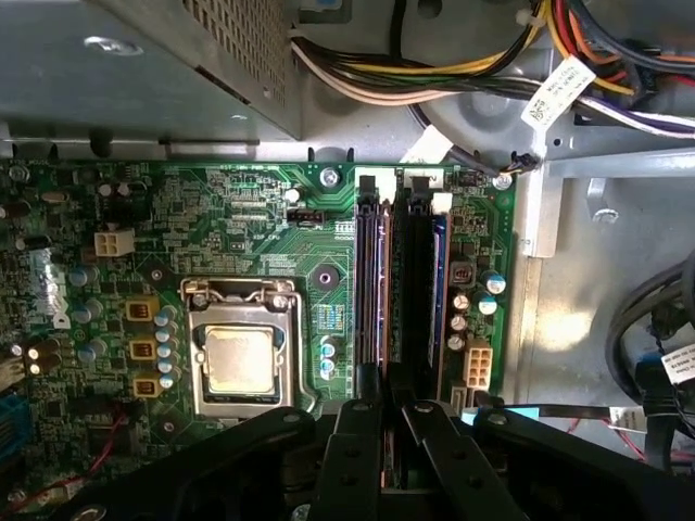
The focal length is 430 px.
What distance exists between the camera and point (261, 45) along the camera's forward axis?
0.357ft

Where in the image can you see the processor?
[241,361]

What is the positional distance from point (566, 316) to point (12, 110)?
0.23m

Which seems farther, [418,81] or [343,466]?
[418,81]

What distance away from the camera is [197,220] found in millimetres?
185

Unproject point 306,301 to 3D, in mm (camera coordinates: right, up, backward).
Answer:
(-18, -16, -191)

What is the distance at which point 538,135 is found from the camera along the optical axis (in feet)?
0.60

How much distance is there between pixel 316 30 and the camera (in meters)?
0.18

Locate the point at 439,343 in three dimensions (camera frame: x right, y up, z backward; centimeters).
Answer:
(3.7, -3.2, -17.3)

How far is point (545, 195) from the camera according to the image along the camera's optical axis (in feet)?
0.61

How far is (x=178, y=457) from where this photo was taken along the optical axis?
9.0cm

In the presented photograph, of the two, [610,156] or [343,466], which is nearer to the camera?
[343,466]

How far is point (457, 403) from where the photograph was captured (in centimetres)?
19.0

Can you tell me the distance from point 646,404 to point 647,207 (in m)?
0.09

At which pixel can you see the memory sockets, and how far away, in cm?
(375, 283), 16.4 cm

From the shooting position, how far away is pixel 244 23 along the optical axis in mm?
92

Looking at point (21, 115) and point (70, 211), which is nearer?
point (21, 115)

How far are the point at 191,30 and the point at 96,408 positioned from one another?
0.652 feet

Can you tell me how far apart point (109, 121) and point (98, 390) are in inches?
5.39
